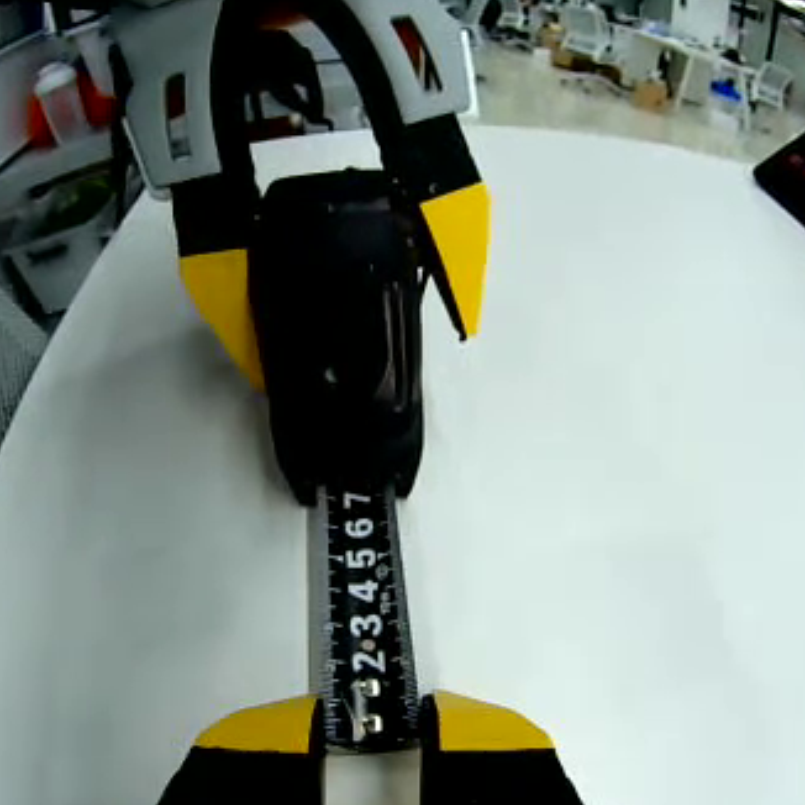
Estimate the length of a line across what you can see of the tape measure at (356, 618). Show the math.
Actual span ≈ 2.2 cm
Opposite edges: (322, 620), (406, 617)
Span in pixels = √((406 − 322)² + (620 − 617)²) = 84 px
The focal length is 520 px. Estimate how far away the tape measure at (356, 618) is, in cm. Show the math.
Distance = focal length × actual span / span in pixels = 520 × 2.2 / 84 = 13.6 cm
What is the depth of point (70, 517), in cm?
16.8
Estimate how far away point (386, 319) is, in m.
0.133
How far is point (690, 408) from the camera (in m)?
0.190
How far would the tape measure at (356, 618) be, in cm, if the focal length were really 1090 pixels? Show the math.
Distance = focal length × actual span / span in pixels = 1090 × 2.2 / 84 = 28.5 cm
